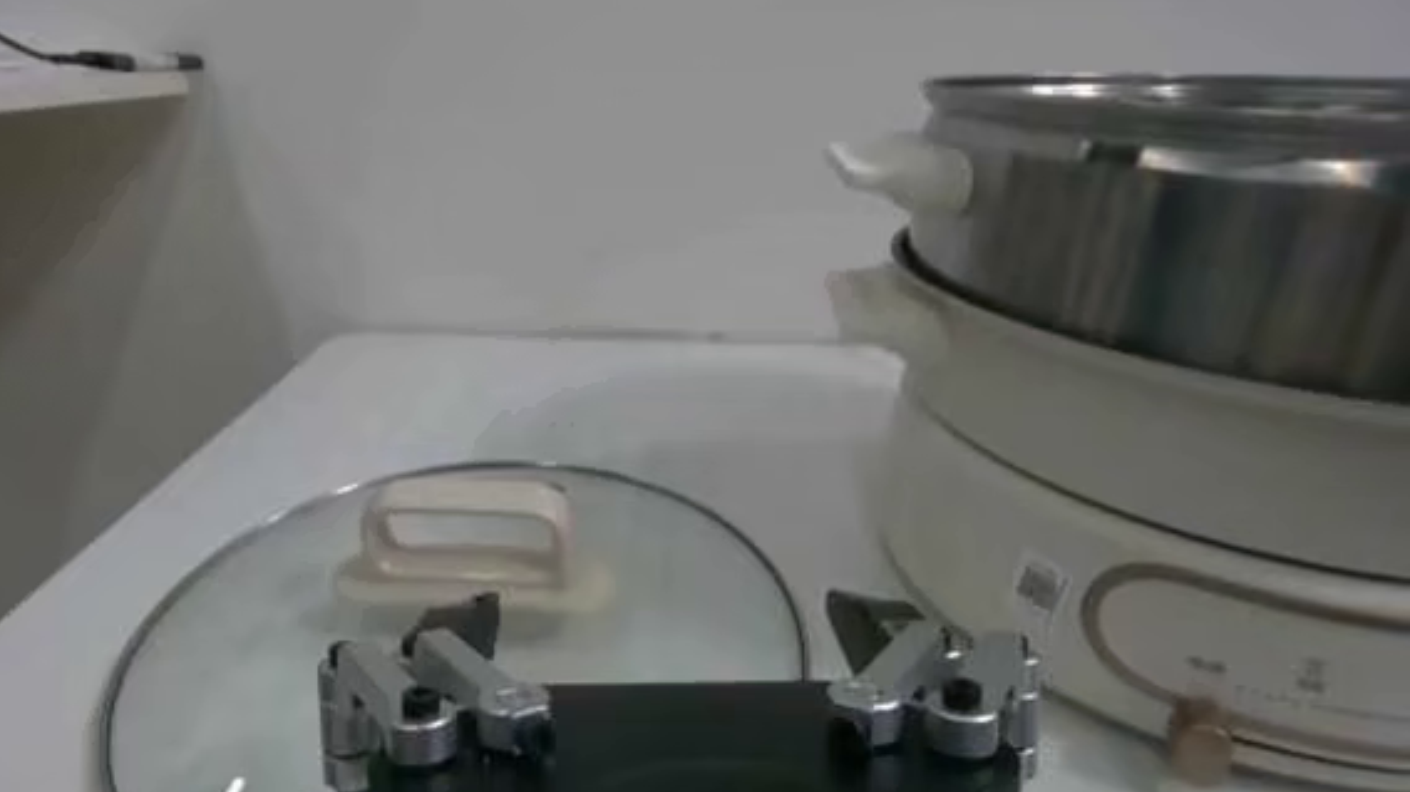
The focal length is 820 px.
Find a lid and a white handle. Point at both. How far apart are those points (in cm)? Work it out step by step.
Lid: at (646, 597), depth ≈ 37.6 cm
White handle: at (899, 167), depth ≈ 30.6 cm
Difference across the image ≈ 20.0 cm
Depth difference = 37.6 - 30.6 = 7.0 cm
Distance = √(difference across the image² + depth difference²) = √(20.0² + 7.0²) = 21.2 cm
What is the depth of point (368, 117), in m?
0.629
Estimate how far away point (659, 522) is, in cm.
42.7
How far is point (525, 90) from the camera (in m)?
0.612
